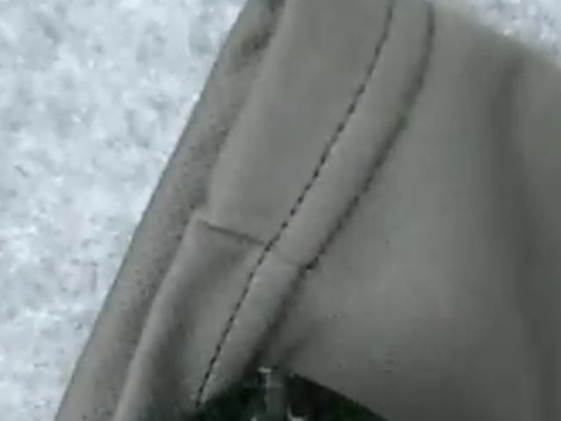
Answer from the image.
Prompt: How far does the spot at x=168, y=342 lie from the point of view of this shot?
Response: Approximately 111 mm.

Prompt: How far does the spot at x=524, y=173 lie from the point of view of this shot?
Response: Approximately 113 mm.

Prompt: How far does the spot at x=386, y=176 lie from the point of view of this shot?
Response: Approximately 111 mm.

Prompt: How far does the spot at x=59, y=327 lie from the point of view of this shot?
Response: Approximately 114 mm.

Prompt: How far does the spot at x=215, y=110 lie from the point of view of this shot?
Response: Approximately 111 mm.

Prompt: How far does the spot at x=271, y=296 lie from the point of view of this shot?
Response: Approximately 110 mm.

